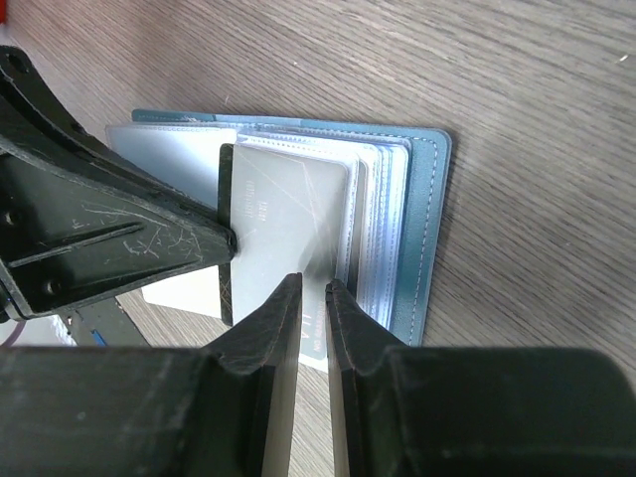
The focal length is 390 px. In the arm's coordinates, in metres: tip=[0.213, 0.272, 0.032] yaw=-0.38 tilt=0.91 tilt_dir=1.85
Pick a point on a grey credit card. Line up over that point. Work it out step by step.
Grey credit card: pixel (285, 204)
Going straight down, the gripper lands at: (317, 283)
Error right in the picture ≈ -0.012 m
Error up in the picture ≈ 0.031 m
Picture right, in the arm's axes = (cos(yaw), sin(yaw)) = (cos(-0.38), sin(-0.38)) = (0.929, -0.371)
Picture up, in the arm's axes = (-sin(yaw), cos(yaw)) = (0.371, 0.929)
Move = error right × picture right + error up × picture up = -0.012 × (0.929, -0.371) + 0.031 × (0.371, 0.929) = (0.000, 0.033) m
Target = tip + move = (0.213, 0.272) + (0.000, 0.033) = (0.213, 0.305) m
Length of the move = √(0.000² + 0.033²) = 0.033 m
Lined up to begin with (within 0.02 m)? 0.033 ≥ 0.02, so no
